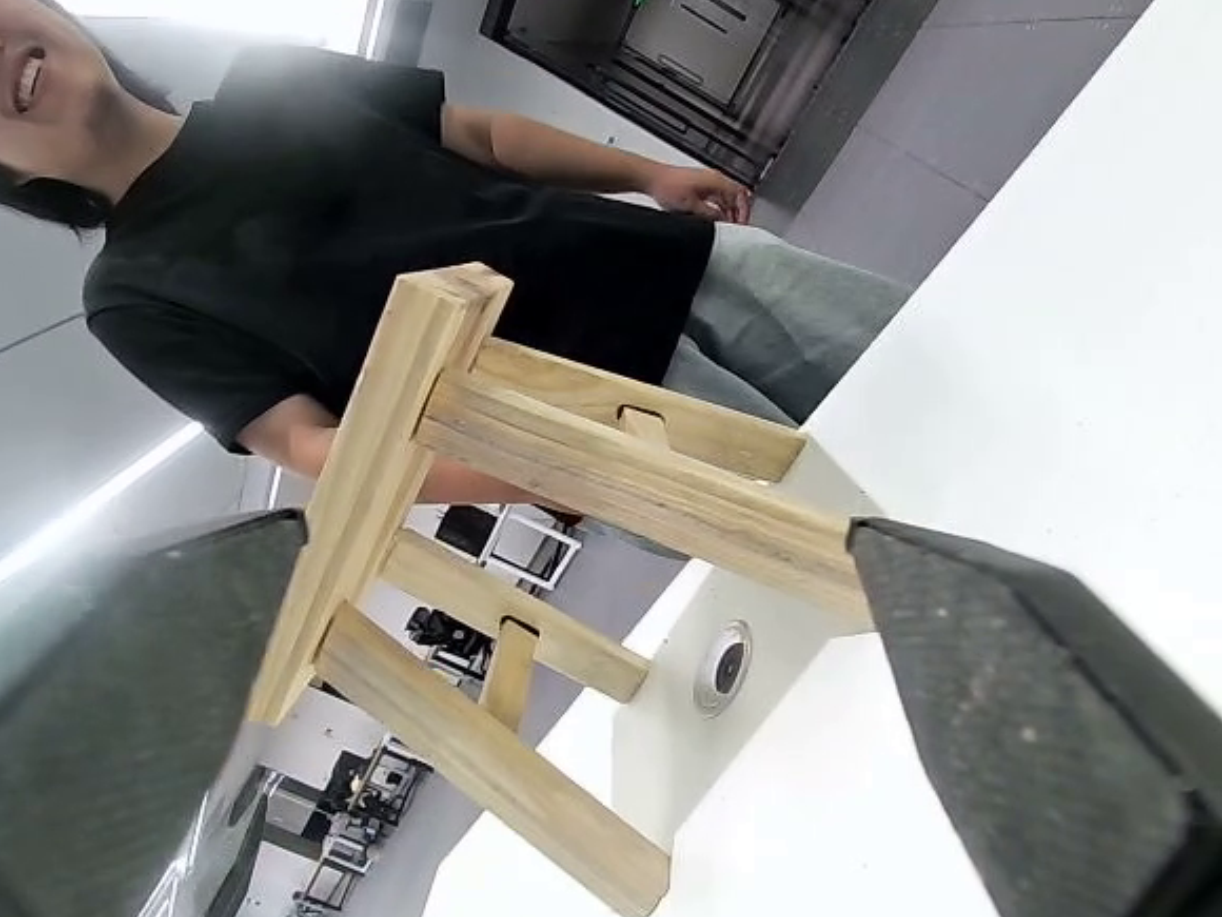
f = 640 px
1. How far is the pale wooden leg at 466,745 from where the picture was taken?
32.4 centimeters
